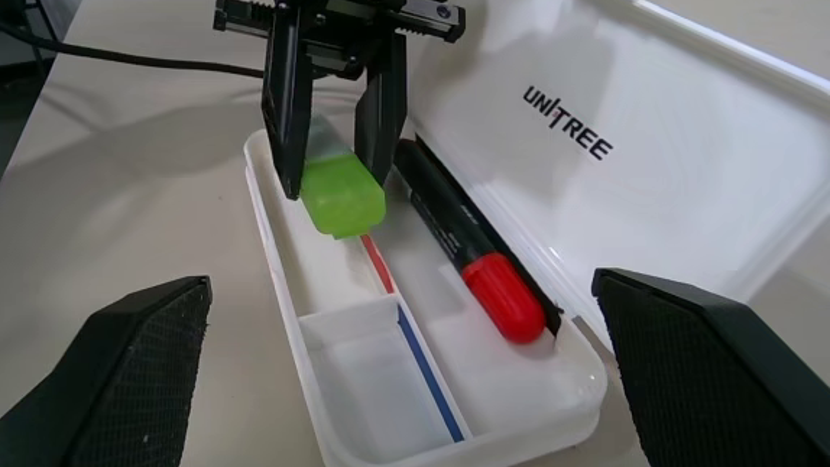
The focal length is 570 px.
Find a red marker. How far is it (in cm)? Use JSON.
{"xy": [514, 308], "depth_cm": 19.5}
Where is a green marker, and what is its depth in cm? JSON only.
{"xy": [343, 197], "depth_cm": 21.6}
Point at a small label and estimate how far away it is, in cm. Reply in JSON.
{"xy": [561, 120], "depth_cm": 21.3}
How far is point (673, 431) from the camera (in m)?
0.08
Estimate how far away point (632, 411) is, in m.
0.09
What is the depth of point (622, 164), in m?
0.19
